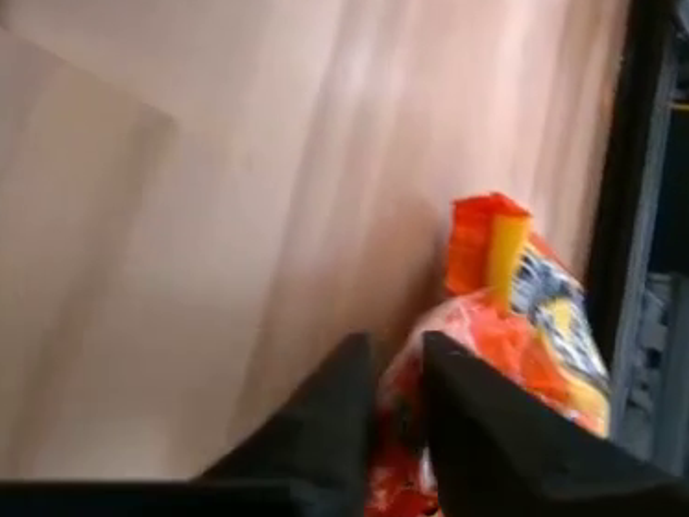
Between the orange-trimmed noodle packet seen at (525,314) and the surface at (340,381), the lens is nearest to the surface at (340,381).
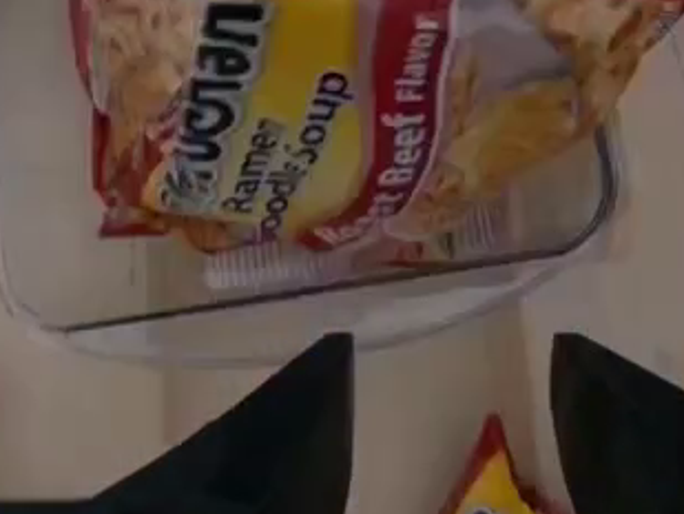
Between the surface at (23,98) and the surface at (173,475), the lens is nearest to the surface at (173,475).
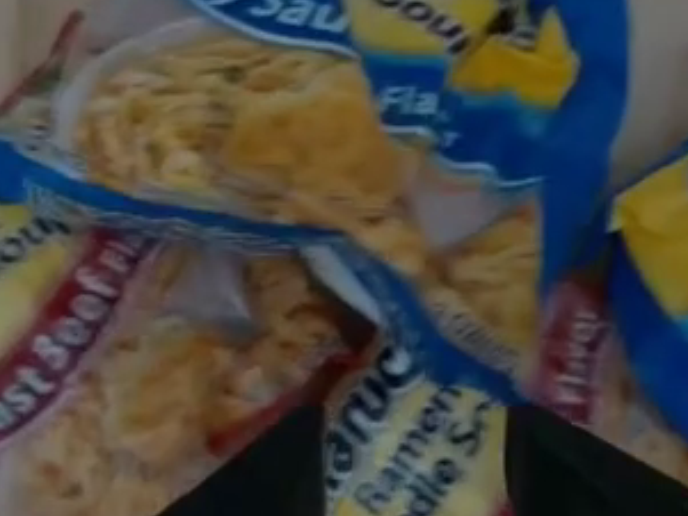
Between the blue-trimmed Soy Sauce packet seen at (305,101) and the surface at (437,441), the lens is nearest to the blue-trimmed Soy Sauce packet seen at (305,101).
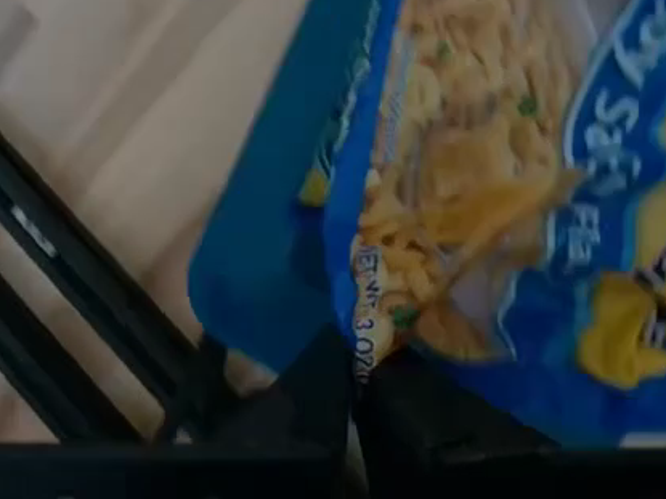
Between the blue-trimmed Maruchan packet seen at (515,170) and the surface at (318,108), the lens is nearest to the blue-trimmed Maruchan packet seen at (515,170).
